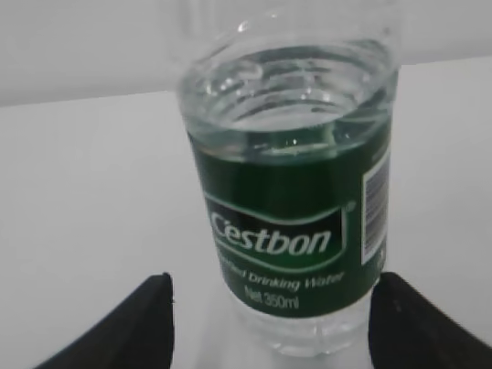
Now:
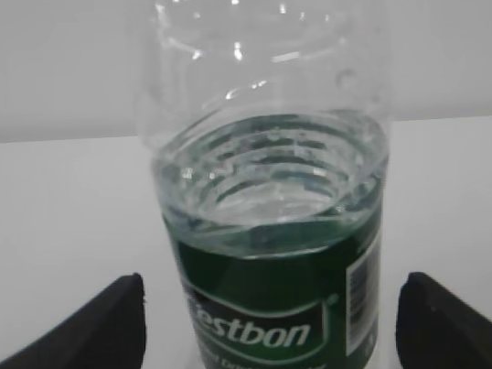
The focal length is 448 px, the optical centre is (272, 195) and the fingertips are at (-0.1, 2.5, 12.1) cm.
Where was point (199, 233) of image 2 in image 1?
[223, 143]
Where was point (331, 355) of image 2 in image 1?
[349, 263]
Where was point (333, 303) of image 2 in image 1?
[351, 210]
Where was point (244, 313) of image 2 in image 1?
[271, 222]
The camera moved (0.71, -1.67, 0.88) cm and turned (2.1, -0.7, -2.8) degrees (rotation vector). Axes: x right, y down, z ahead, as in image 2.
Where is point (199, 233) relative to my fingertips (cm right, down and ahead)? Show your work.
Same point in image 1: (223, 143)
Lens distortion: small
Corrected for the turn = (223, 143) rotated by (-2.1, 0.7, 2.8) degrees = (231, 157)
Parallax in y = 157 - 233 = -76 px
Pixels from centre = 157 - 195 = -38 px
Depth = (focal length × move down - pixels from centre × move ahead) / parallax = (448 × (-1.67) - (-38) × 0.88) / (-76) = (-748.16 - (-33.44)) / (-76) = -714.72 / (-76) = 9.4 cm
Right of the camera = (x - centre x) × depth / focal length = (199 - 272) × 9.4 / 448 = -1.5 cm
Down from the camera = (y - centre y) × depth / focal length = (233 - 195) × 9.4 / 448 = 0.8 cm
Offset = (right, down, depth) - fingertips = (-1.5, 0.8, 9.4) - (-0.1, 2.5, 12.1) = (-1.4, -1.7, -2.7) cm
Would the fingertips close on that exact spot? no
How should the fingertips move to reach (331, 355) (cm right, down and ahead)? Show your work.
Same point in image 1: (349, 263)
Lens distortion: small
Corrected for the turn = (349, 263) rotated by (-2.1, 0.7, 2.8) degrees = (351, 284)
Parallax in y = 284 - 355 = -71 px
Pixels from centre = 284 - 195 = 89 px
Depth = (focal length × move down - pixels from centre × move ahead) / parallax = (448 × (-1.67) - 89 × 0.88) / (-71) = (-748.16 - 78.32) / (-71) = -826.48 / (-71) = 11.6 cm
Right of the camera = (x - centre x) × depth / focal length = (331 - 272) × 11.6 / 448 = 1.5 cm
Down from the camera = (y - centre y) × depth / focal length = (355 - 195) × 11.6 / 448 = 4.1 cm
Offset = (right, down, depth) - fingertips = (1.5, 4.1, 11.6) - (-0.1, 2.5, 12.1) = (1.6, 1.6, -0.5) cm
Would the fingertips close on that exact spot? maybe
